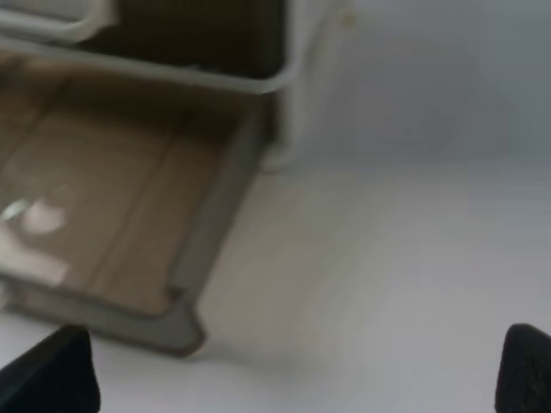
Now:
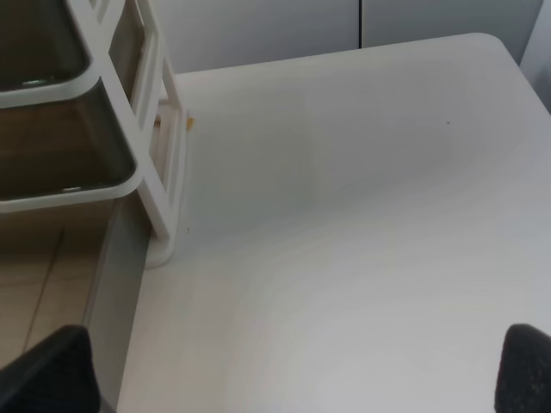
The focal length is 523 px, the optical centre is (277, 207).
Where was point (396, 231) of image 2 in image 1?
[533, 215]
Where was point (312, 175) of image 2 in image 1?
[455, 124]
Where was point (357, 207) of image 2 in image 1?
[496, 176]
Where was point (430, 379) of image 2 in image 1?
hidden
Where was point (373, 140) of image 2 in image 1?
[536, 102]
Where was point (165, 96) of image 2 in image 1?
out of view
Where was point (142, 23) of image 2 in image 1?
out of view
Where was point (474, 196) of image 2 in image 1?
out of view
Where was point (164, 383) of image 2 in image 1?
[245, 296]
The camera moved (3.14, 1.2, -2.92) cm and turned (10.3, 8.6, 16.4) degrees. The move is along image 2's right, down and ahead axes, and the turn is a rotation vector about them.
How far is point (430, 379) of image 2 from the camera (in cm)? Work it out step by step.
In image 1: hidden, so can't triangulate
Depth by eye ≈ 33.3 cm
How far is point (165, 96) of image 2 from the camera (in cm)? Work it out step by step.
In image 1: out of view, so can't triangulate
Depth by eye ≈ 51.1 cm
